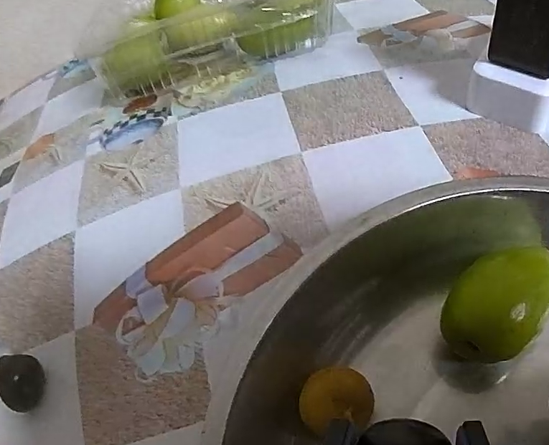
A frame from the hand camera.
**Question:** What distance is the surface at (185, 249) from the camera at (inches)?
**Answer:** 8.2 in

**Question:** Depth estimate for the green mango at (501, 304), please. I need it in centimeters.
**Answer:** 12.7 cm

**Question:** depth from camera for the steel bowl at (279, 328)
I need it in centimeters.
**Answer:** 14.2 cm

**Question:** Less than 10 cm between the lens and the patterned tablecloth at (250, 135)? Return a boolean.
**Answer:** False

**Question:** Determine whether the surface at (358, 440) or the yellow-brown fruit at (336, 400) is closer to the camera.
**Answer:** The surface at (358, 440)

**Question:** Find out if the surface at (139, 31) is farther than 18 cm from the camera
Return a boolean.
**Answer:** True

